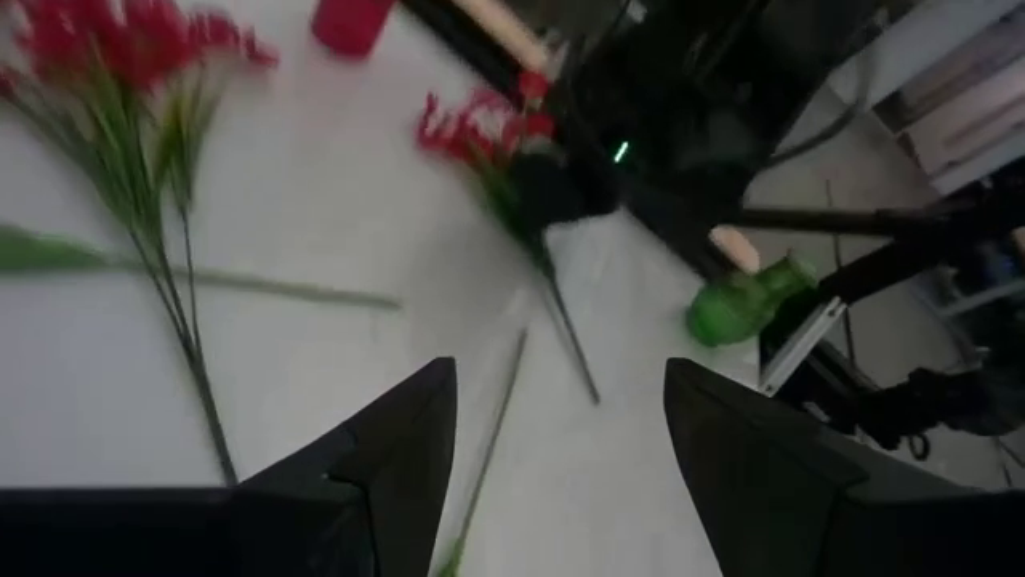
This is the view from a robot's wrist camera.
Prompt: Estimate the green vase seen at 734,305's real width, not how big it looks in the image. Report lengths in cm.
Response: 6.4 centimetres

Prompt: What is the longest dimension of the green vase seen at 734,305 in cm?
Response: 14.0 centimetres

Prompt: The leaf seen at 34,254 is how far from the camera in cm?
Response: 27.1 centimetres

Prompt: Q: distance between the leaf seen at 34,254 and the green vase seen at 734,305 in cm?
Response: 57.0 centimetres

